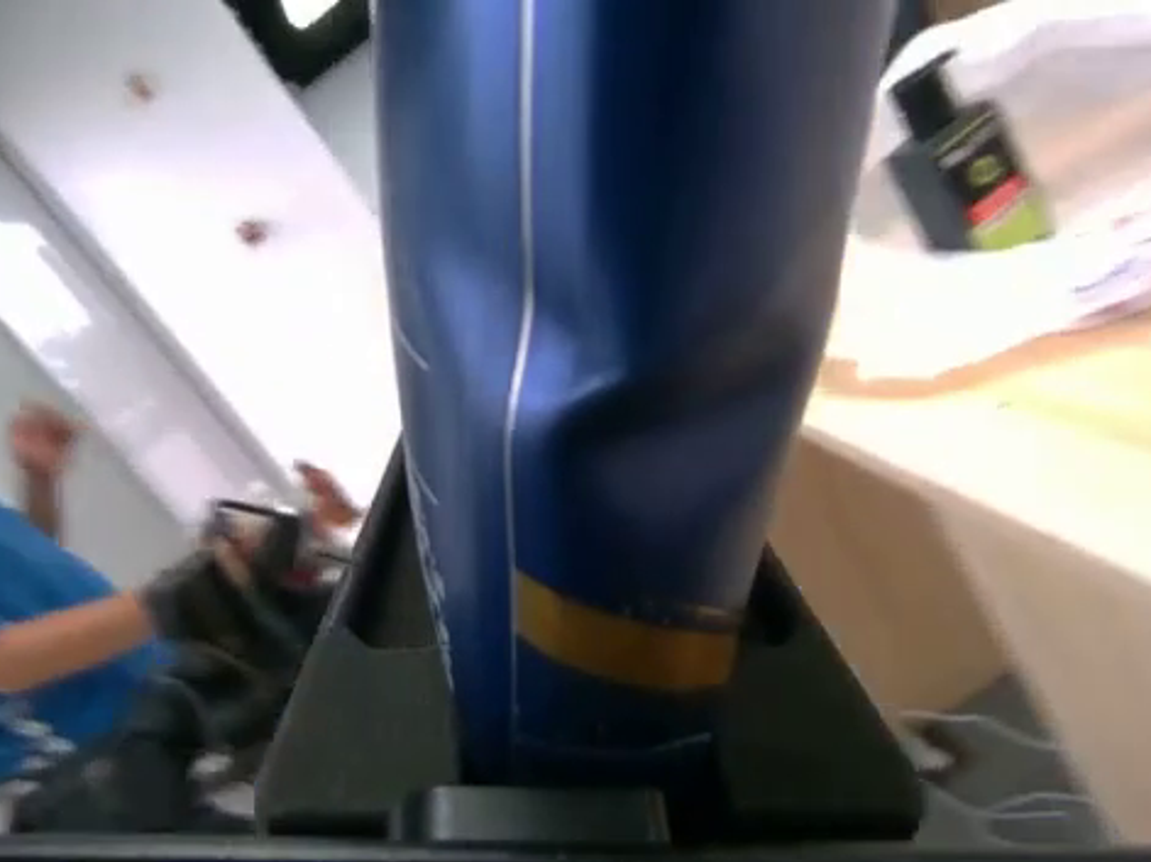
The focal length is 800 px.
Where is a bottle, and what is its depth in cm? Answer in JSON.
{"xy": [973, 196], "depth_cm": 50.3}
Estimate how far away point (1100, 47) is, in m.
0.521
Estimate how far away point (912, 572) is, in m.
1.331
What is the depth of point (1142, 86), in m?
0.528
